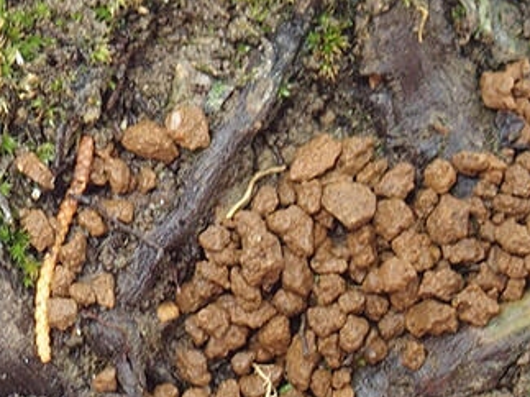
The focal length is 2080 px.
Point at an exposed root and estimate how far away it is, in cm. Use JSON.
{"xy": [214, 164], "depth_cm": 28.0}
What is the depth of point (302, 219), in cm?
28.0
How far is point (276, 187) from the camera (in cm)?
28.4
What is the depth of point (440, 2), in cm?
28.8
